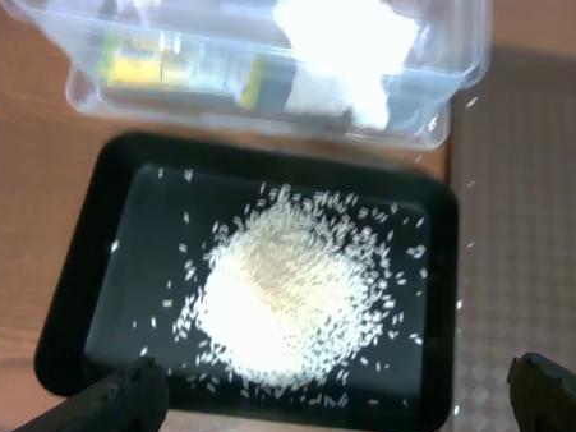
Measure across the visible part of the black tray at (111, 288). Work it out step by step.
Real span ≈ 27.5 cm
Edges: (66, 260), (454, 306)
Apparent span = sqrt((454 - 66)^2 + (306 - 260)^2) = 391 px
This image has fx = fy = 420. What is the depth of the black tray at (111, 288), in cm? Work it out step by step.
Depth = focal length * real span / apparent span = 420 * 27.5 / 391 = 29.5 cm
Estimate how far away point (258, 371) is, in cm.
30.4
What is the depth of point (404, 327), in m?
0.33
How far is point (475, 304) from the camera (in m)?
0.34
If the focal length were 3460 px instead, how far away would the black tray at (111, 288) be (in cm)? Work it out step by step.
Depth = focal length * real span / apparent span = 3460 * 27.5 / 391 = 243.4 cm
